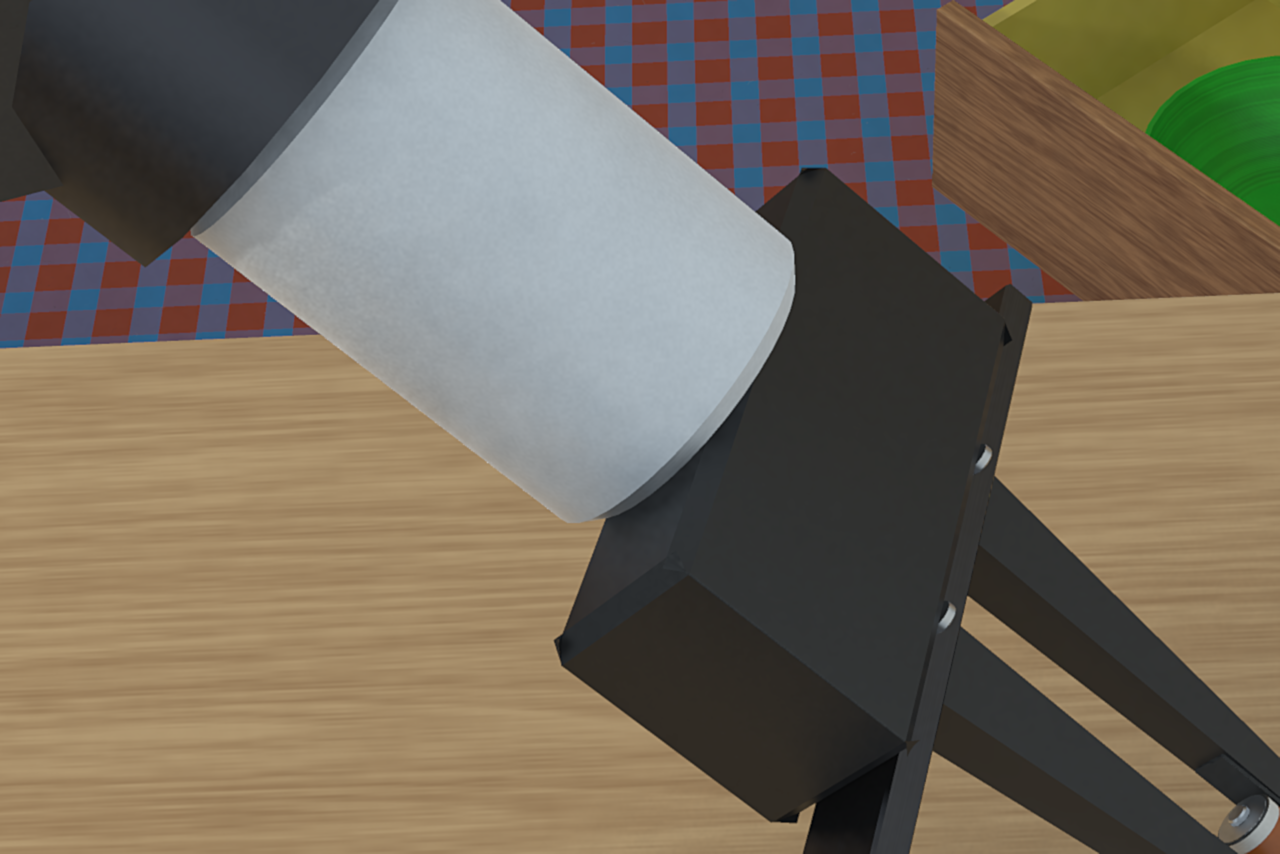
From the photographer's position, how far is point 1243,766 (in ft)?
1.385

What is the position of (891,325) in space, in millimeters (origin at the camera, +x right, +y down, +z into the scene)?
(37, -15, 402)

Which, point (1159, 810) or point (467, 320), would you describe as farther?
point (1159, 810)

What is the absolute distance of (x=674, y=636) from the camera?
1.165 feet

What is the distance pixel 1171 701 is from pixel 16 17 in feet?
0.665

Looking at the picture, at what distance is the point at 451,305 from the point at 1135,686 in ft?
0.429

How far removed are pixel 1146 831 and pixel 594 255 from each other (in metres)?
0.122

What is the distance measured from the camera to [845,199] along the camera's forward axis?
411 millimetres

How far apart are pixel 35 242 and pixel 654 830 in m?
1.292

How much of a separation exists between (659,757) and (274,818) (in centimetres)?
8.4

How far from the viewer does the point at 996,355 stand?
416 mm

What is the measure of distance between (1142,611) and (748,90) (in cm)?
126.6

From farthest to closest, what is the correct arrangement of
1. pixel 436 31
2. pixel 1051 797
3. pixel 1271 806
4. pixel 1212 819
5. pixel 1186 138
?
pixel 1186 138 → pixel 1212 819 → pixel 1271 806 → pixel 1051 797 → pixel 436 31

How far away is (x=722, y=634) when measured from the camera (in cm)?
35.2

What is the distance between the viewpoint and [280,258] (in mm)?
356

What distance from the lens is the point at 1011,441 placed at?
0.646 m

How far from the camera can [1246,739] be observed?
42.6 centimetres

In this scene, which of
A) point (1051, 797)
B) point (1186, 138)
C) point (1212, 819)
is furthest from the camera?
point (1186, 138)

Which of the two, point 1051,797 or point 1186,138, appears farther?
point 1186,138

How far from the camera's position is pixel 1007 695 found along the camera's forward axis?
1.285 ft

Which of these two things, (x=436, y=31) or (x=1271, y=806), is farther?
(x=1271, y=806)

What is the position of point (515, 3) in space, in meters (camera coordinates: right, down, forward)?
(-0.088, -0.300, 1.923)

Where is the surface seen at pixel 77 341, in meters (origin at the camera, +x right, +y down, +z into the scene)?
(-0.358, -0.054, 1.727)
